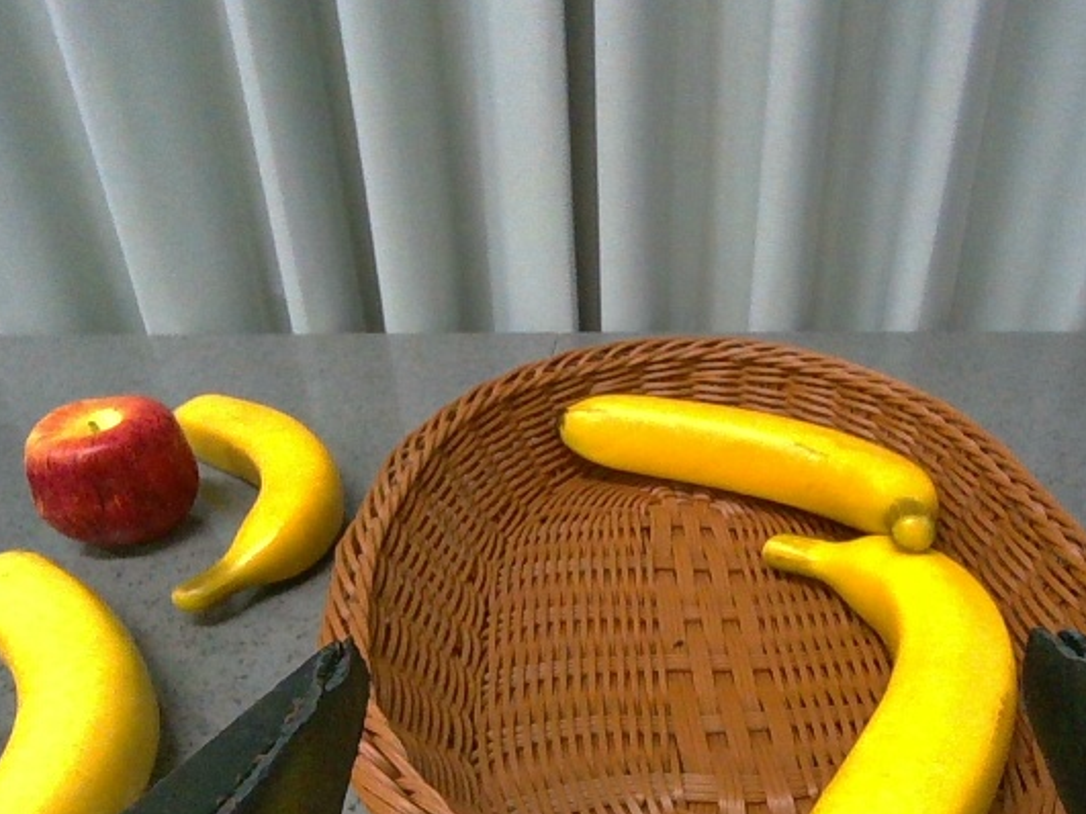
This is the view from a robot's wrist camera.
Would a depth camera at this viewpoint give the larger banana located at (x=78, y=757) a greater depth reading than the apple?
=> no
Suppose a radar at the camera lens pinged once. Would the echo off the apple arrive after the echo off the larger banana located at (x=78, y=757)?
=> yes
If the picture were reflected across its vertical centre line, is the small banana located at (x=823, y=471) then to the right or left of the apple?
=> left
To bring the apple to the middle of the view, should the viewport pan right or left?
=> left
